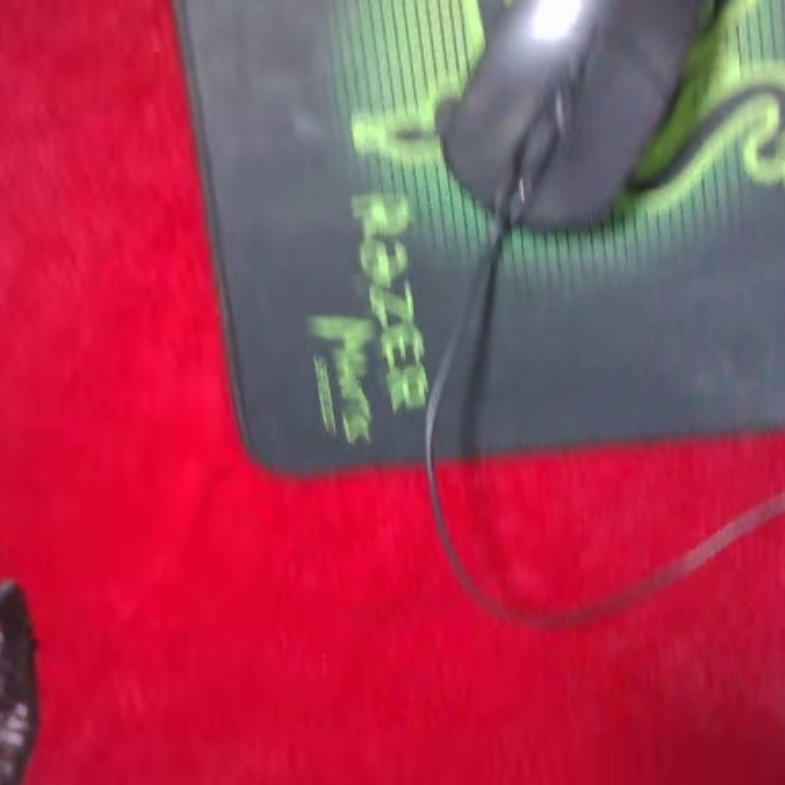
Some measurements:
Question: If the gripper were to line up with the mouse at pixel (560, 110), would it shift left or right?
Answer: Right

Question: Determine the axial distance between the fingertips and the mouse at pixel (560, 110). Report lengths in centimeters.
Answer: 20.7 centimeters

